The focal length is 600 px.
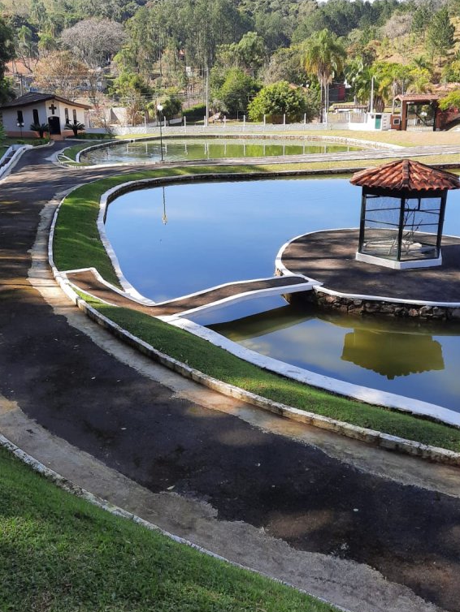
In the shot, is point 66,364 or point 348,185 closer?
point 66,364

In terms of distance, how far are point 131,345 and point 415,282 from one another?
1030cm

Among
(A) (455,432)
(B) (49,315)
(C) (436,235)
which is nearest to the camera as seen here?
(A) (455,432)

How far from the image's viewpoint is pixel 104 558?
5630mm

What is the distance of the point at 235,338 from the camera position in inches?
671

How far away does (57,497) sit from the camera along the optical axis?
7132 millimetres

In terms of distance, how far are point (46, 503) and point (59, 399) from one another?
175 inches

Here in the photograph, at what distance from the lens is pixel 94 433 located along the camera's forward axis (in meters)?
9.94

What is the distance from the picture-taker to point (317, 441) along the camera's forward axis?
9.75 meters

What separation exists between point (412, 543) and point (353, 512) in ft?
2.75

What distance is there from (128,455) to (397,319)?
10.7 metres

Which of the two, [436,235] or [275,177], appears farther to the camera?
[275,177]

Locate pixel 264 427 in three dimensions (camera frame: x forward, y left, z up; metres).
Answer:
(10.14, -0.58, -2.02)

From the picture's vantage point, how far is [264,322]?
18185 millimetres

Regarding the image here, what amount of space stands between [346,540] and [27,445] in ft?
16.7

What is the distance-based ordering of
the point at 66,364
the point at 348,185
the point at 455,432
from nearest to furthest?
the point at 455,432 → the point at 66,364 → the point at 348,185

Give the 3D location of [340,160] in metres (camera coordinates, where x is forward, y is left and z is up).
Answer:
(47.78, -8.87, 11.76)

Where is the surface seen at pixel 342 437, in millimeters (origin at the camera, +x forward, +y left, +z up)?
(9920, -1838, -2146)

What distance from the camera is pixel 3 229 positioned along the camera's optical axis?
77.3 ft

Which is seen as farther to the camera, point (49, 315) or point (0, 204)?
point (0, 204)

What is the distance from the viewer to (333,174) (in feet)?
145

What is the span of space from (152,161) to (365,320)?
34.1m

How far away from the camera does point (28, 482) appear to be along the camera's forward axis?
24.4ft
